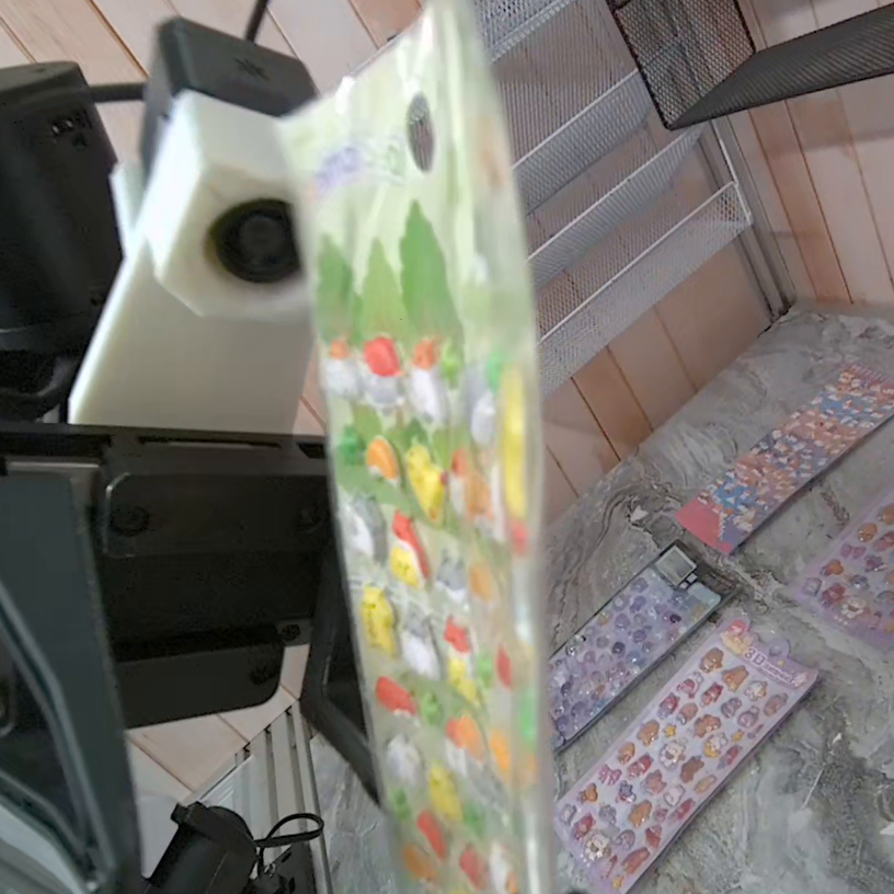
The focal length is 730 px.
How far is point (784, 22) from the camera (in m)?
0.67
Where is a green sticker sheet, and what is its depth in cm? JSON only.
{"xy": [411, 242], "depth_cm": 9.4}
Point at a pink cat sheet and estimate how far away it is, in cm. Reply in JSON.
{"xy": [740, 685], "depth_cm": 51.7}
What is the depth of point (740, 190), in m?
0.80
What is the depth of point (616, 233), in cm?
76.6
